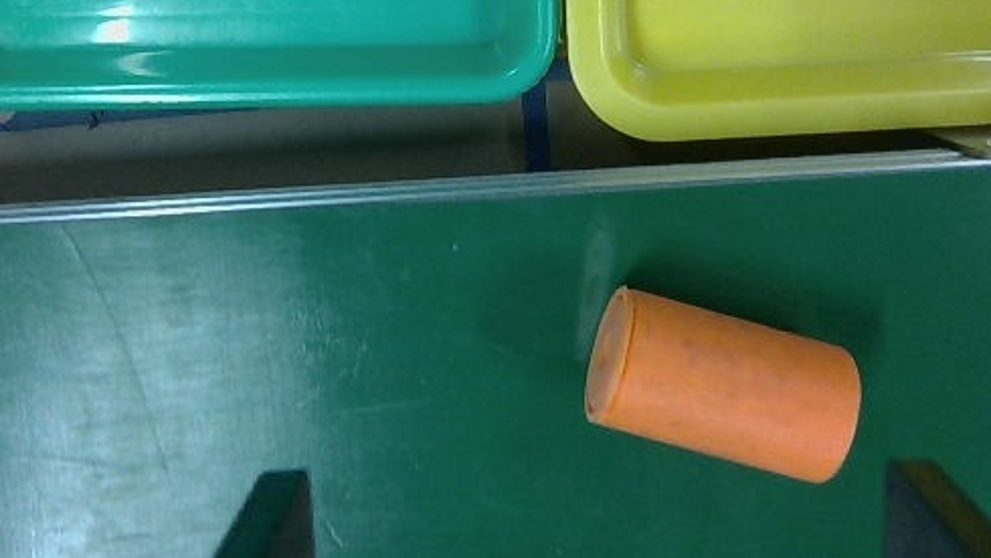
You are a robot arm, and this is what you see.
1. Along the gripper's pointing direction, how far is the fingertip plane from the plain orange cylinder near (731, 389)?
146mm
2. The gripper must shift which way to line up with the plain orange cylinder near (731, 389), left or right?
right
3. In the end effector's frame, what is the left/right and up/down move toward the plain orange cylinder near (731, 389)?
56mm right, then 38mm down
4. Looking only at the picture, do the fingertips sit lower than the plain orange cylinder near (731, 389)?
yes
